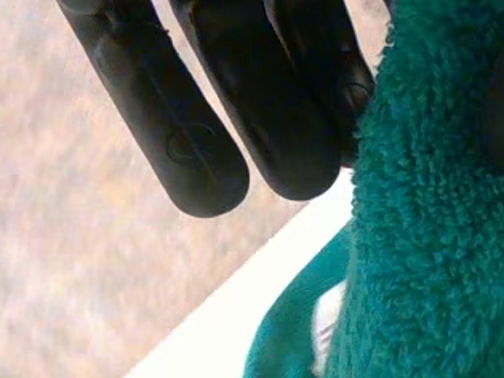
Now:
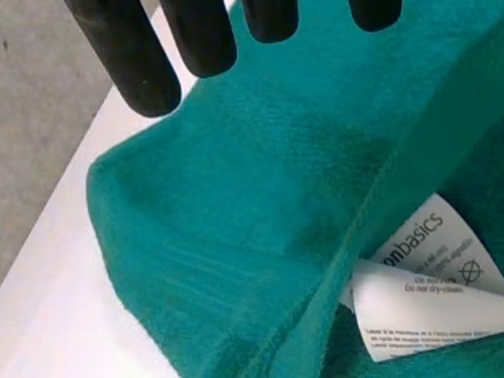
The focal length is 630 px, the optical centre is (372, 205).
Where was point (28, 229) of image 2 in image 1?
[181, 321]
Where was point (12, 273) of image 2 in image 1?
[155, 357]
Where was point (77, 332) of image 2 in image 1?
out of view
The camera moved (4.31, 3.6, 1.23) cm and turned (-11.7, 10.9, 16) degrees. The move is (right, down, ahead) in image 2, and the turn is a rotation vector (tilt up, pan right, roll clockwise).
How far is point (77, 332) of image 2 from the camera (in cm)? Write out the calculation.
In image 1: out of view, so can't triangulate
Depth ~ 44.6 cm
